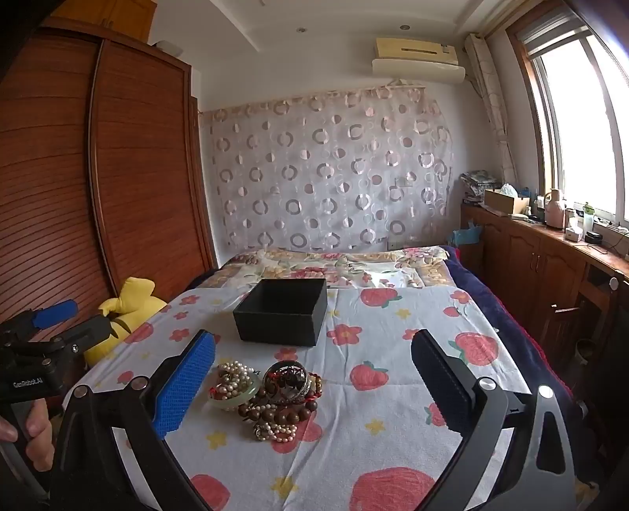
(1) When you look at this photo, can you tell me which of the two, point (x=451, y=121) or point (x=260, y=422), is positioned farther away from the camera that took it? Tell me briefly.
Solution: Point (x=451, y=121).
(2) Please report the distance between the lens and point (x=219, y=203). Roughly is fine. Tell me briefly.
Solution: 2.3 m.
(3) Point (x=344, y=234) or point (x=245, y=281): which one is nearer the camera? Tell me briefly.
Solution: Point (x=245, y=281).
